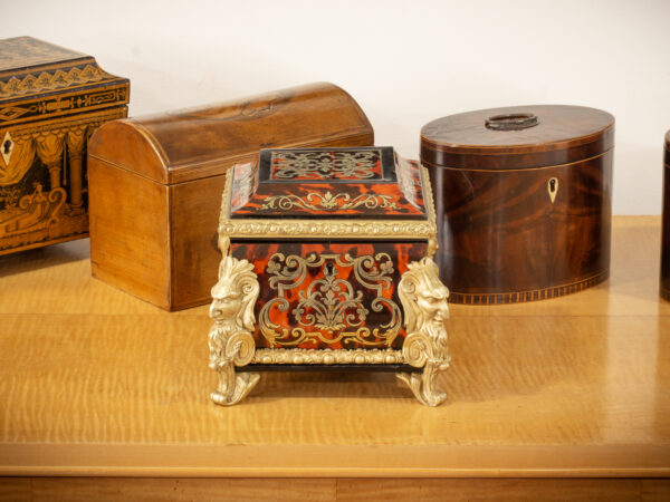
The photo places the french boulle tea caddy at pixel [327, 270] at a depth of 39.5 inches.
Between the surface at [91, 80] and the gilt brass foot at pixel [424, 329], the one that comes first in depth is the gilt brass foot at pixel [424, 329].
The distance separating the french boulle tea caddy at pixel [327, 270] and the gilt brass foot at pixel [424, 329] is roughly 2.6 inches.
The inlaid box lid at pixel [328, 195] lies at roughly 39.9 inches from the camera.
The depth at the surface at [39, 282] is 48.4 inches.
